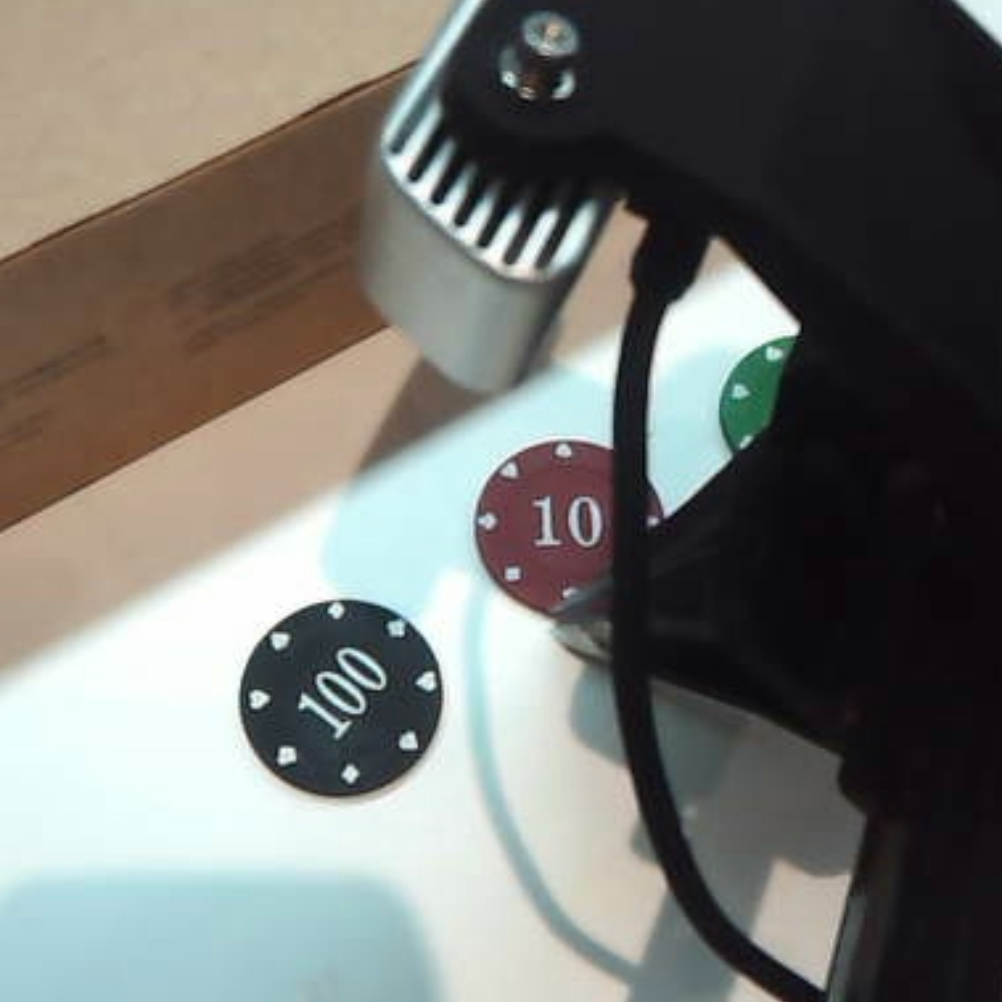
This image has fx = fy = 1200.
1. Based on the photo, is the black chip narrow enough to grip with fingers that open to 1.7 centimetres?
no
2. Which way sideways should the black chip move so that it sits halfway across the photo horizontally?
right
